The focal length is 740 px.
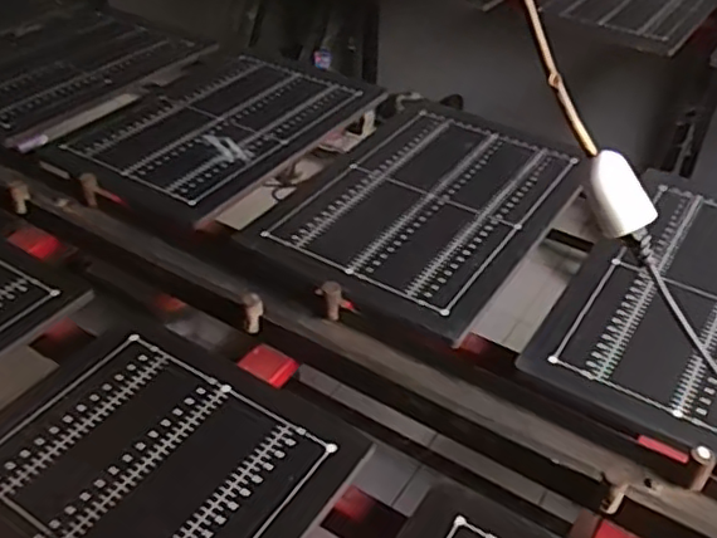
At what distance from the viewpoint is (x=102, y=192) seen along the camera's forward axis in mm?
1308

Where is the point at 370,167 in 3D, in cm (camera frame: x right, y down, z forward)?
(2.2, -18.9, 138.9)

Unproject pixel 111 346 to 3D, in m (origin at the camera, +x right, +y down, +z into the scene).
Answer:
(-0.341, 0.107, 1.026)

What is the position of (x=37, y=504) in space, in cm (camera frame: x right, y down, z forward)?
(-35.3, 25.9, 81.8)

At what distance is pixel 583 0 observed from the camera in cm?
214.5

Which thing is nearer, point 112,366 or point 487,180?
point 112,366

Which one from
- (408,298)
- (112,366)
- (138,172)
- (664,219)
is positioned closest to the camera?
(112,366)

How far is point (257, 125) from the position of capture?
61.84 inches

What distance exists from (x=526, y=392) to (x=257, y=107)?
3.138 ft

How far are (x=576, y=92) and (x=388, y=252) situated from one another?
1.761 metres

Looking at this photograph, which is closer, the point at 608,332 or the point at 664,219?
the point at 608,332

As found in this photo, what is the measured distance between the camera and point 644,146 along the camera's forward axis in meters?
2.675

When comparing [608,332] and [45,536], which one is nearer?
[45,536]

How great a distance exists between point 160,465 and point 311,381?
1.425 meters

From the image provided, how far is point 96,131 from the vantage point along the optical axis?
1.610 meters

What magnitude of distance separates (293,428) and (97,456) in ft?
0.753

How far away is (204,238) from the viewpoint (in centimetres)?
125.5

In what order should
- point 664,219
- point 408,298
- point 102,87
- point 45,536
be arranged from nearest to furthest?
1. point 45,536
2. point 408,298
3. point 664,219
4. point 102,87

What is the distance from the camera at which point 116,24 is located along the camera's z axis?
6.315 feet

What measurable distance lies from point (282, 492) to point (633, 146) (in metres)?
2.258

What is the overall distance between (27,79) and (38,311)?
0.885m

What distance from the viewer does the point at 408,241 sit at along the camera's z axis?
1249 mm

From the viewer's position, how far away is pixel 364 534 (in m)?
0.865
